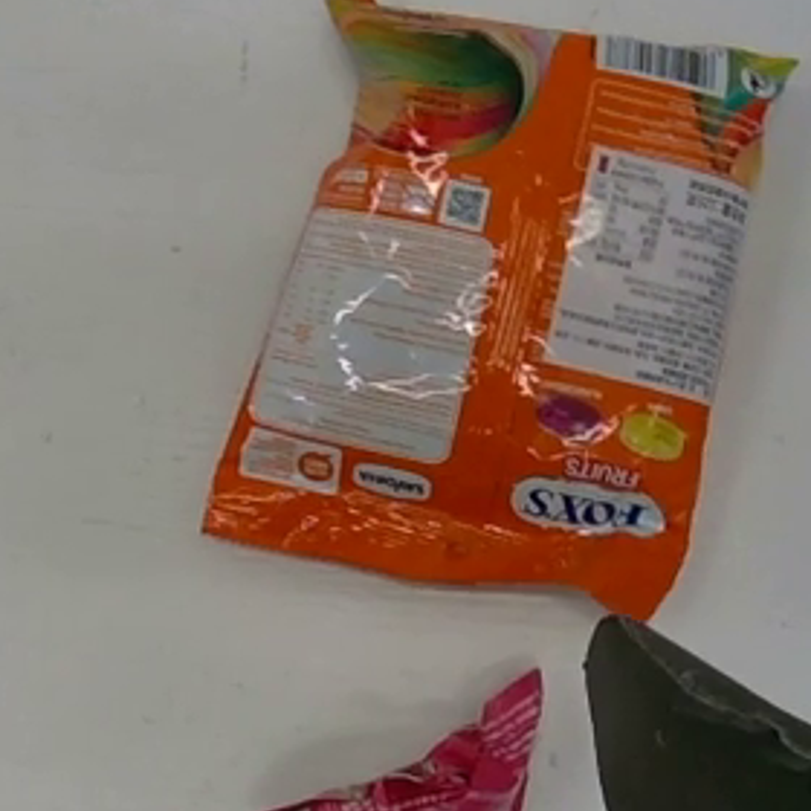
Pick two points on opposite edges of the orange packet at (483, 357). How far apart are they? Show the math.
Physical size ≈ 15.1 cm
Edges: (435, 580), (555, 34)
Apparent size = √((555 − 435)² + (580 − 34)²) = 559 px
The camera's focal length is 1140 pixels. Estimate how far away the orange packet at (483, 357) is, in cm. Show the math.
Depth = focal length × physical size ÷ apparent size = 1140 × 15.1 ÷ 559 = 30.8 cm
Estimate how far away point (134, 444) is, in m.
0.340
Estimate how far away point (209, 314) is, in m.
0.341
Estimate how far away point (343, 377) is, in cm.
31.4
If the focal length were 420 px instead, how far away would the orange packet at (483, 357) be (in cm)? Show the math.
Depth = focal length × physical size ÷ apparent size = 420 × 15.1 ÷ 559 = 11.3 cm
